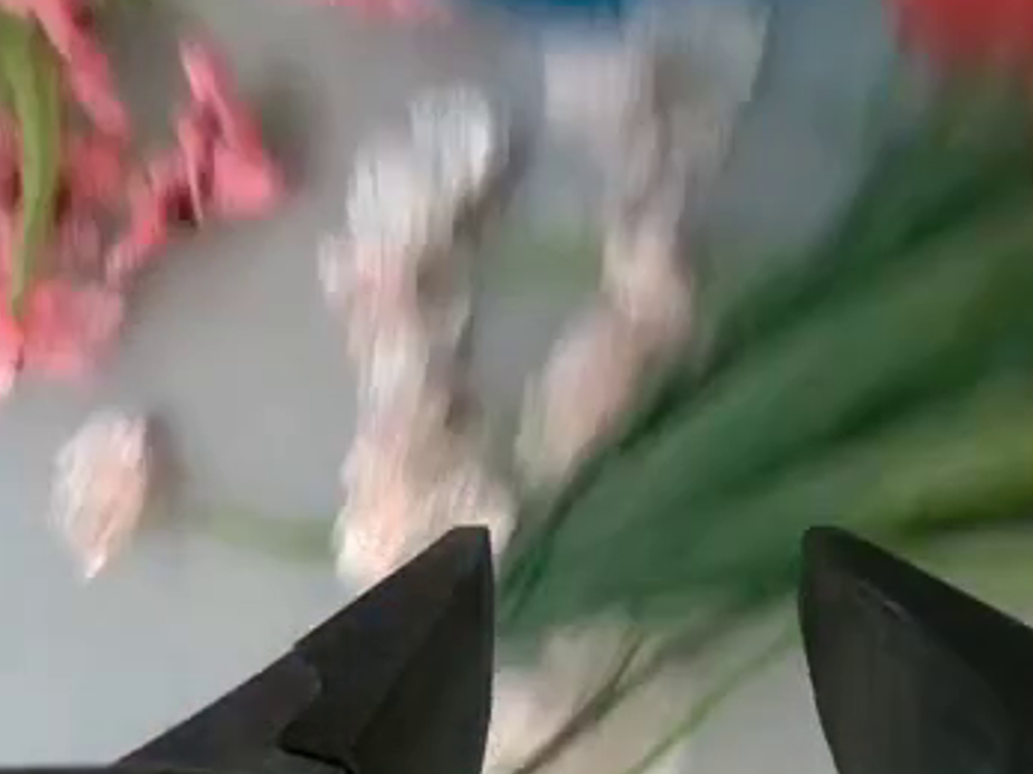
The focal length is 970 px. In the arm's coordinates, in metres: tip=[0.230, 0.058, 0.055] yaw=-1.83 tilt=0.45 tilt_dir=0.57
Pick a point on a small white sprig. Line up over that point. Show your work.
Small white sprig: pixel (415, 430)
Going straight down, the gripper lands at: (724, 511)
Gap right in the picture ~ -0.063 m
Gap up in the picture ~ 0.011 m
Picture right, in the arm's axes = (cos(yaw), sin(yaw)) = (cos(-1.83), sin(-1.83)) = (-0.256, -0.967)
Picture up, in the arm's axes = (-sin(yaw), cos(yaw)) = (0.967, -0.256)
Move = gap right * picture right + gap up * picture up = -0.063 * (-0.256, -0.967) + 0.011 * (0.967, -0.256) = (0.027, 0.058) m
New position = tip + move = (0.230, 0.058) + (0.027, 0.058) = (0.257, 0.116) m
Length of the move = sqrt(0.027**2 + 0.058**2) = 0.064 m
Lined up to begin with (within 0.02 m)? 0.064 >= 0.02, so no
